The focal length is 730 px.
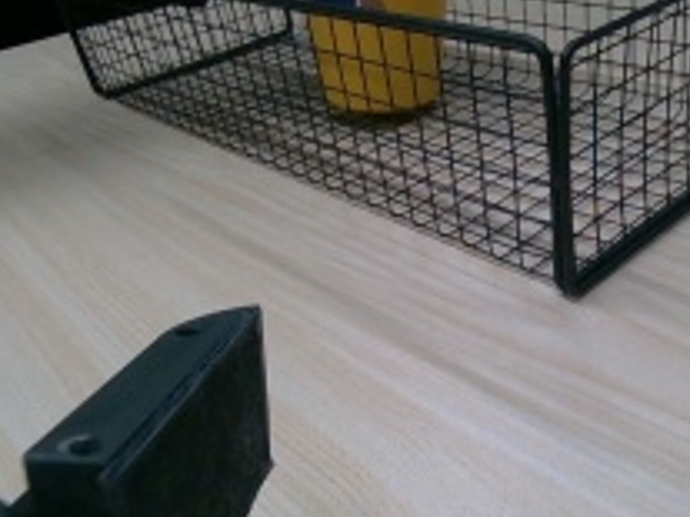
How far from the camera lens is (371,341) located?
0.220 metres

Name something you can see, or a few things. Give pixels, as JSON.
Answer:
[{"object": "basket", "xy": [668, 108]}]

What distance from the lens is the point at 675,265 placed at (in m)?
0.220

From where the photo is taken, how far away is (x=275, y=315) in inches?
9.58

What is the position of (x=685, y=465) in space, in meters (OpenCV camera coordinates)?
(0.078, 0.048, 0.155)

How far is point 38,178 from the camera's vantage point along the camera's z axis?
387mm

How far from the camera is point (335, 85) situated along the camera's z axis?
362 mm

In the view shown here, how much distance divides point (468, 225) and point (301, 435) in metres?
0.110

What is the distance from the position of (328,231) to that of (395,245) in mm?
31

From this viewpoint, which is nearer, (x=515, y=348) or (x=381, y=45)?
(x=515, y=348)

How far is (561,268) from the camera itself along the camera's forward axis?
0.213 meters

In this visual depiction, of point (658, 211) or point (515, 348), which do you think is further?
point (658, 211)

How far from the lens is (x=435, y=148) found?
0.326 metres

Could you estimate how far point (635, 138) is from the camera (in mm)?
300

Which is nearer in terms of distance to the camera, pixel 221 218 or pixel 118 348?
pixel 118 348

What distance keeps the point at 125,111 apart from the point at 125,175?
0.100 m

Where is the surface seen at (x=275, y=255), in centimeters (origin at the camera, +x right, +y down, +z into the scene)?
(-2.4, -0.1, 27.6)

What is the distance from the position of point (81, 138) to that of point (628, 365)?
13.34 inches
